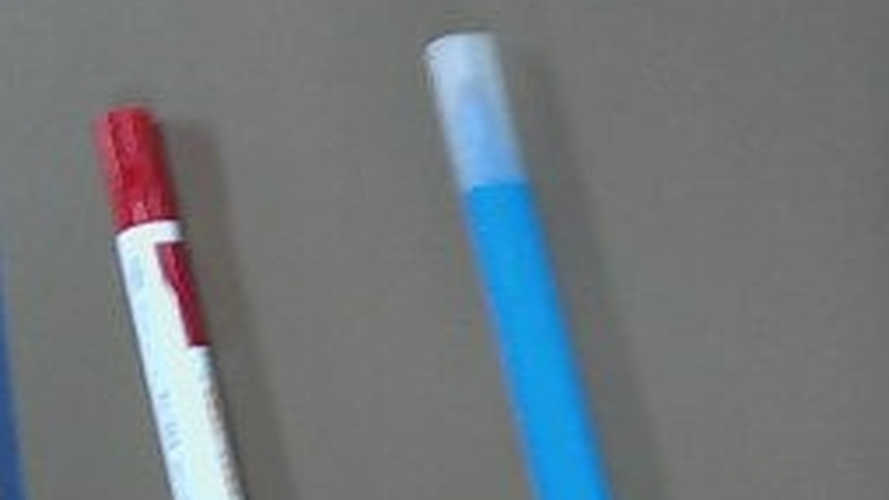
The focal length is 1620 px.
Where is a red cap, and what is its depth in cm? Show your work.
Pixel: (131, 148)
Edges: (122, 110), (146, 223)
Size in pixels = sqrt((146 - 122)^2 + (223 - 110)^2) = 116 px
Actual size: about 2.9 cm
Distance = focal length * actual size / size in pixels = 1620 * 2.9 / 116 = 40.5 cm
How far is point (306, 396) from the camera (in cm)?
38.7
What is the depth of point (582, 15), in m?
0.355
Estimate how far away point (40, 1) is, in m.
0.426
